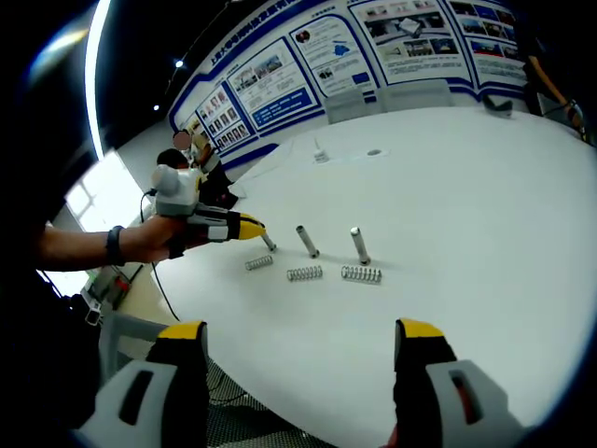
What is the distance between the camera and the springs at column 304, row 273, in inches? Round it. Number only. -> 11
For the log: distance between the spot at pixel column 354, row 196 and the springs at column 304, row 273, in inches? Round it. Number only. -> 8
How far back from the lens is the spot at pixel column 313, row 250, in inches? Round it. Number only. -> 12
What is the depth value of the spot at pixel column 195, row 100, in inches? Round it. Number only. -> 104
Which is more close to camera, the spot at pixel column 422, row 141 or the spot at pixel column 388, row 366? -> spot at pixel column 388, row 366
Is the spot at pixel column 372, row 109 out past 200 inches from the camera? True or false? -> false
